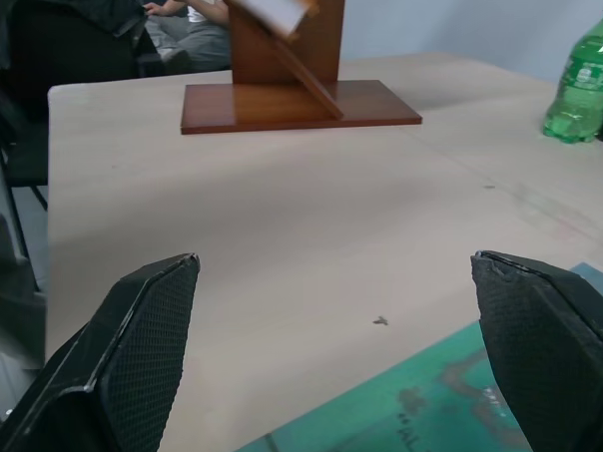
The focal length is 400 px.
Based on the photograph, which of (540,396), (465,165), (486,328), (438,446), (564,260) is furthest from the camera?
(465,165)

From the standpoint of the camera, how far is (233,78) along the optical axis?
2.023 ft

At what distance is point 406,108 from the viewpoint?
0.543m

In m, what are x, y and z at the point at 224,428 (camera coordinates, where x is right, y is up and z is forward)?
(-0.038, -0.099, 0.189)

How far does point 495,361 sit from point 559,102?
1.633 ft

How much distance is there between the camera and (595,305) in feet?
0.224

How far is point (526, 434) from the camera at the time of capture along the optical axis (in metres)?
0.076

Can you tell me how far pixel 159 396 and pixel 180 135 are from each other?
441 millimetres

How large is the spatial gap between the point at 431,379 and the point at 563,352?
0.132 metres

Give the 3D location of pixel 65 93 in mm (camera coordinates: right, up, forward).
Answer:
(-378, 213, 611)

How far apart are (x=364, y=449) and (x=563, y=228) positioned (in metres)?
0.275

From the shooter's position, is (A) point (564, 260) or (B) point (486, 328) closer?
(B) point (486, 328)

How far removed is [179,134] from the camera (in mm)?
476

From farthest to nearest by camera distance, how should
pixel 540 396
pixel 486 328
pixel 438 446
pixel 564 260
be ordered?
pixel 564 260
pixel 438 446
pixel 486 328
pixel 540 396

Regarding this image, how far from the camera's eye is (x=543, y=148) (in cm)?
46.4

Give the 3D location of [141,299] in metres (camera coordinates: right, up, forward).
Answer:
(-0.030, -0.014, 0.073)

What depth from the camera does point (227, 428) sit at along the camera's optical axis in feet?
0.619

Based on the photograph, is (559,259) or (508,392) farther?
(559,259)

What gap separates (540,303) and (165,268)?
7.7 centimetres

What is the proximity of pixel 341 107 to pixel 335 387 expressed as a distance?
0.413 metres

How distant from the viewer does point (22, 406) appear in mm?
56

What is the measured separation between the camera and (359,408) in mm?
174

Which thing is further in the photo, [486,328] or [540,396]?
[486,328]
